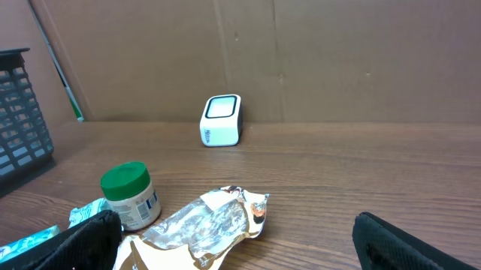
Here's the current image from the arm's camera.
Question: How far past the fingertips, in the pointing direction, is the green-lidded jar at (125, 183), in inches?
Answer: Around 7.8 in to go.

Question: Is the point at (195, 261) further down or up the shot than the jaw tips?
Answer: The point at (195, 261) is further down in the shot.

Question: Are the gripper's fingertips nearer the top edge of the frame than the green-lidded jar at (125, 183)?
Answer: No.

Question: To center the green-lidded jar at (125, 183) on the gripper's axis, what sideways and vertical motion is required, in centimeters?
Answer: The gripper should go 15.4 cm left and 12.7 cm down.

